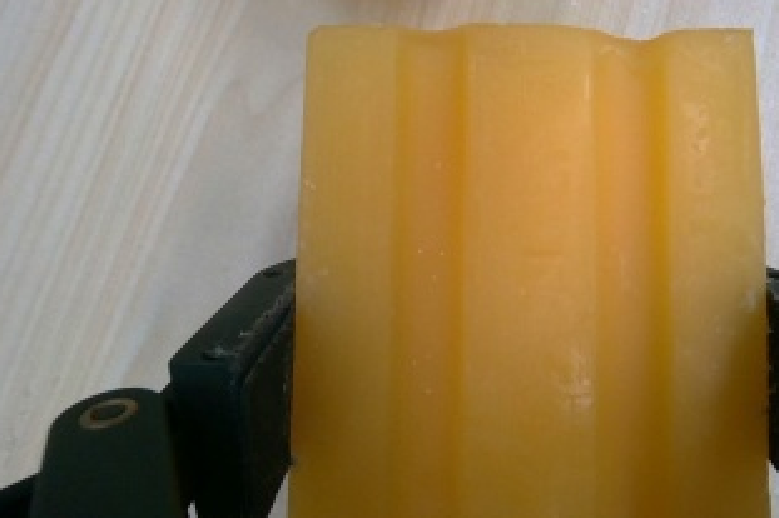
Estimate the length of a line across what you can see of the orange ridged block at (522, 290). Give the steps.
True size ≈ 6.7 cm
Edge pixels: (296, 290), (765, 290)
Apparent size = 765 − 296 = 469 px
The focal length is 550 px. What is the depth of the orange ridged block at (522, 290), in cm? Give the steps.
Depth = focal length × true size / apparent size = 550 × 6.7 / 469 = 7.9 cm
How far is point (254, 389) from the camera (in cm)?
6.8
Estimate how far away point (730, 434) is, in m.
0.08
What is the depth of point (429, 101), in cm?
7.9
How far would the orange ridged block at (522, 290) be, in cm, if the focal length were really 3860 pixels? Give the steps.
Depth = focal length × true size / apparent size = 3860 × 6.7 / 469 = 55.1 cm
